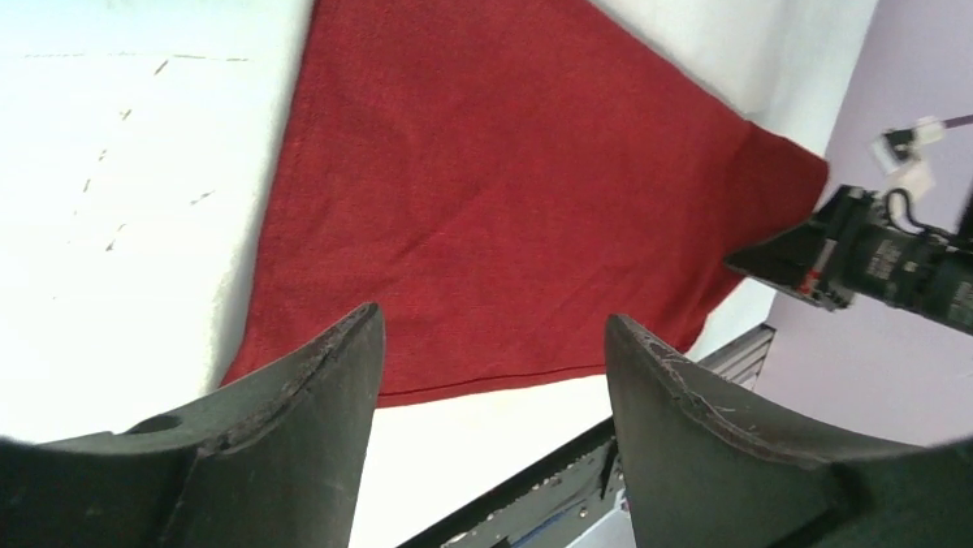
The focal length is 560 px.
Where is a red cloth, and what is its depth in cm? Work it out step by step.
Pixel: (522, 191)
Edge pixels: (499, 388), (591, 4)
Apparent span = sqrt((591 - 499)**2 + (388 - 4)**2) = 395 px
Actual span ~ 24.7 cm
Depth = focal length * actual span / apparent span = 560 * 24.7 / 395 = 35.0 cm
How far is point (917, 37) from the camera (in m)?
0.65
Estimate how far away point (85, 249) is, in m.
0.19
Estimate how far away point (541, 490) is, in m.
0.49
